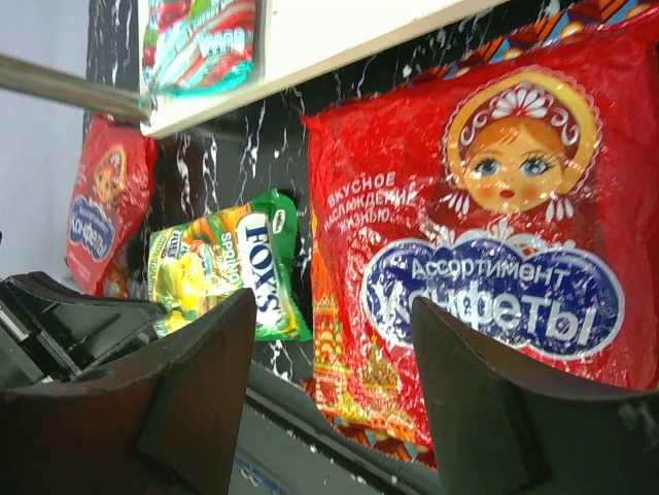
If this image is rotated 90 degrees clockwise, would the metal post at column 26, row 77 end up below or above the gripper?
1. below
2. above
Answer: 2
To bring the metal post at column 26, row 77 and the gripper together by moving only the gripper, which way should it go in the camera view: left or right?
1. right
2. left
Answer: 2
